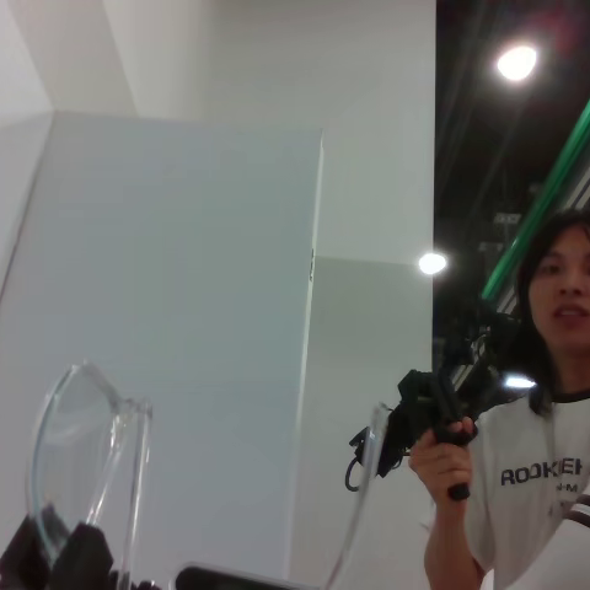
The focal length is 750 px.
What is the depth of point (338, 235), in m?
2.11
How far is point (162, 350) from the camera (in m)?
0.90
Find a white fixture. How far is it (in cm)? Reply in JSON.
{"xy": [516, 62], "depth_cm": 331.7}
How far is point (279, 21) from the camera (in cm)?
246.8
